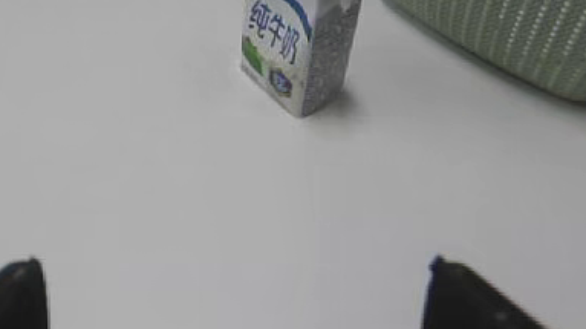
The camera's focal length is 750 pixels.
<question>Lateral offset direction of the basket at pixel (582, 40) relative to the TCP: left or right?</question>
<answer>Right, no doubt.</answer>
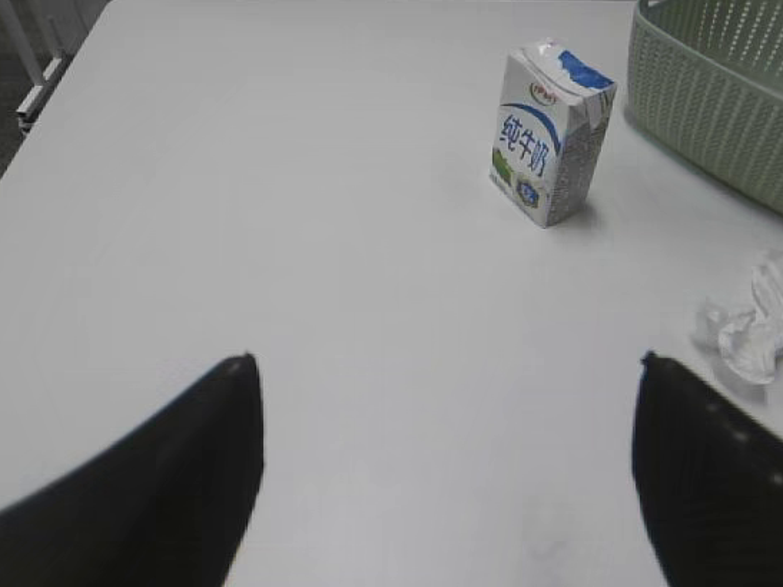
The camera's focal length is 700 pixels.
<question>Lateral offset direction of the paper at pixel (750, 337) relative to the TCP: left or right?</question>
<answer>Right, no doubt.</answer>
